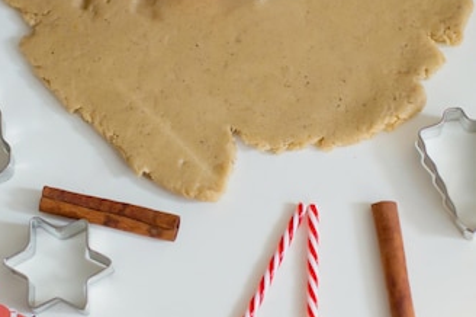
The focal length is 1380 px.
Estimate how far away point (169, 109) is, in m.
0.817
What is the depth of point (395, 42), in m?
0.817
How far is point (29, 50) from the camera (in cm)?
84.3
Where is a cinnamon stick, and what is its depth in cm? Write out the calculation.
Location: (111, 213)
Edges: (41, 198), (177, 229)
Size in pixels = √((177 − 41)² + (229 − 198)²) = 139 px
Physical size ≈ 8.1 cm
Depth = focal length × physical size ÷ size in pixels = 1380 × 8.1 ÷ 139 = 80.4 cm
